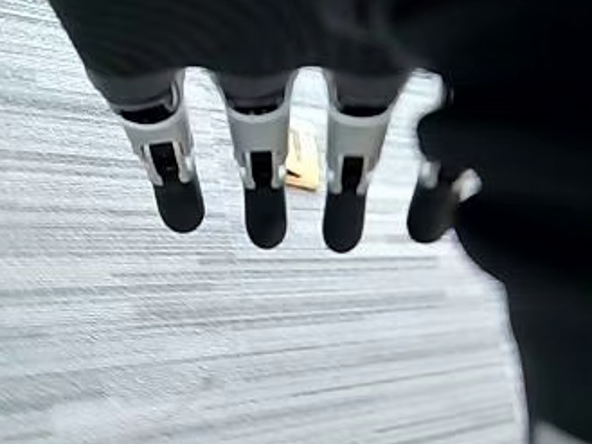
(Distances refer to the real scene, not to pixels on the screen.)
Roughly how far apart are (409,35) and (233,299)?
2.225ft

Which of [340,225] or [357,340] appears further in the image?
[357,340]

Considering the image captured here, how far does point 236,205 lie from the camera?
787mm

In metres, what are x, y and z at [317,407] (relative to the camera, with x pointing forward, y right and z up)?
(0.734, 0.027, -0.250)

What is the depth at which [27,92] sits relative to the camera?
711 millimetres

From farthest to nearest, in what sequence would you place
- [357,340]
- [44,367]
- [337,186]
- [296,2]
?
1. [357,340]
2. [44,367]
3. [337,186]
4. [296,2]

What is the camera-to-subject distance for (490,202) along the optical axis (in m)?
0.069

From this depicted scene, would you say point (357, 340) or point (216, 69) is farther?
point (357, 340)

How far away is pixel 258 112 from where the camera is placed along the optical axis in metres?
0.141

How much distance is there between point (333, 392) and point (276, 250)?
0.215m

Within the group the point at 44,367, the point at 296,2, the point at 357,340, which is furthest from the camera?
the point at 357,340

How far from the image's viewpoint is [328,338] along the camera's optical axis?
78.4cm

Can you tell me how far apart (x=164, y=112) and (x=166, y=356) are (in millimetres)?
585

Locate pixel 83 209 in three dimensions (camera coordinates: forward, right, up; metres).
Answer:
(0.687, -0.241, 0.010)

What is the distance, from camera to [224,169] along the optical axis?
2.617ft

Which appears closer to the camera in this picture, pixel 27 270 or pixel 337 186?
pixel 337 186

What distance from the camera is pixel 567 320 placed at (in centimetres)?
5.8

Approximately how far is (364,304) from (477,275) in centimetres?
26.6

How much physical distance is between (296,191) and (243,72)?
2.469 feet

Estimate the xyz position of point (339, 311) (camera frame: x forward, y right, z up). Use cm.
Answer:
(80.9, 6.2, -13.0)

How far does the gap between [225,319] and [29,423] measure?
245mm

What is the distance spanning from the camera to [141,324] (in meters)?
0.666

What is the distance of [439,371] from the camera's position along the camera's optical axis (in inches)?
33.97
